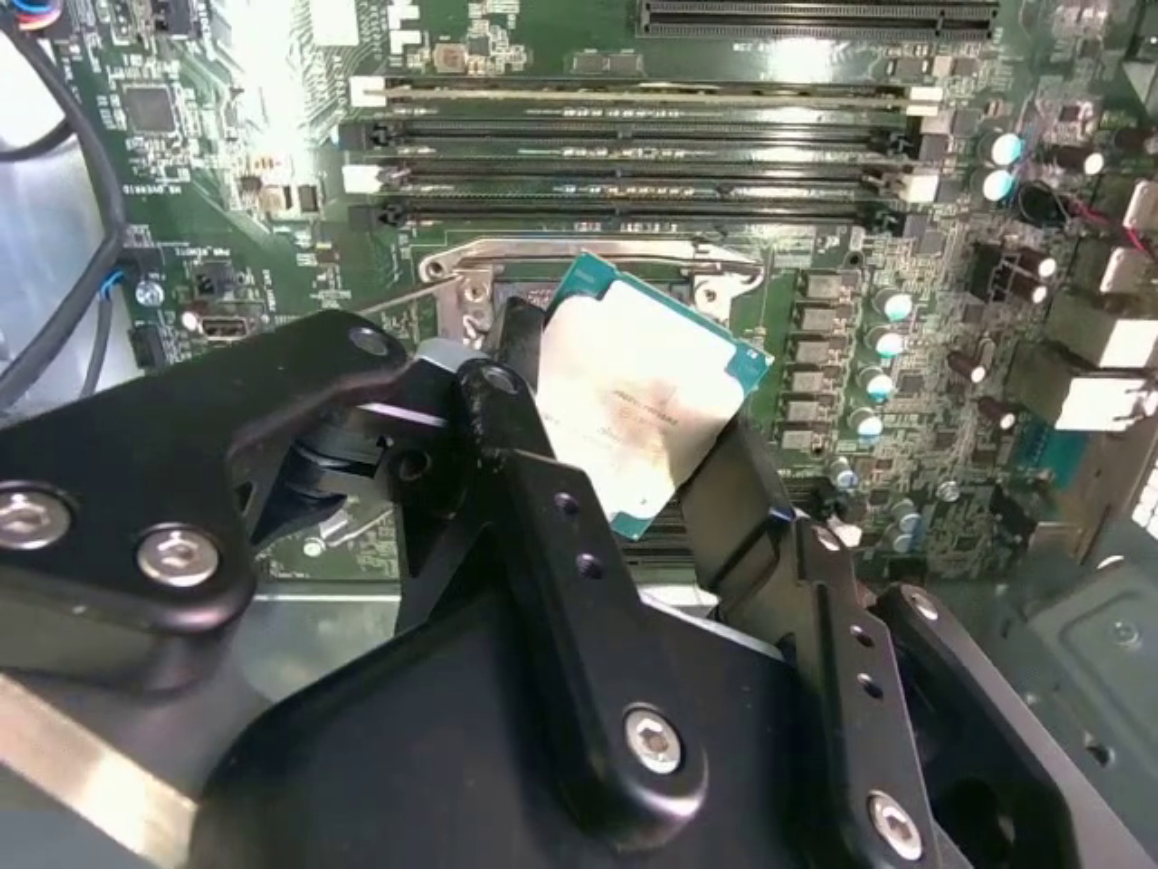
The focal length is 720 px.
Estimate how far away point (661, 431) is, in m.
0.148
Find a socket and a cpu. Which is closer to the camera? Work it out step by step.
Socket: at (476, 286), depth ≈ 21.5 cm
Cpu: at (635, 402), depth ≈ 14.5 cm
Compare the depths: 14.5 < 21.5
Answer: cpu
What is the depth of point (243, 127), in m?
0.198
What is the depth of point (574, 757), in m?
0.060
